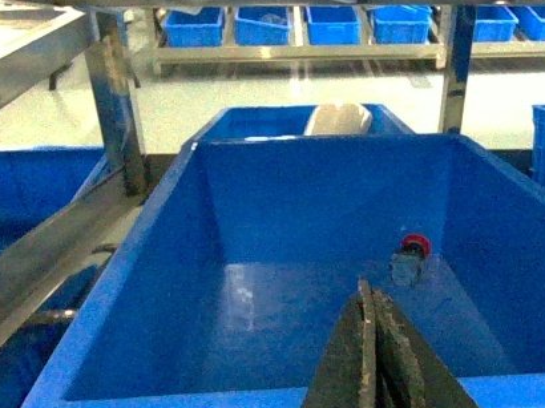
Find the distance between the red button at x=415, y=250 and pixel x=368, y=275.
6.9 centimetres

In this photo, does pixel x=395, y=130 lie less than 140 centimetres from the point the shot was taken from? (Y/N)
Y

how about the red button at x=415, y=250, is it farther than 200 centimetres from the camera
(Y/N)
N

For pixel x=118, y=302 and pixel x=386, y=285, which is farther from the camera?
pixel x=386, y=285

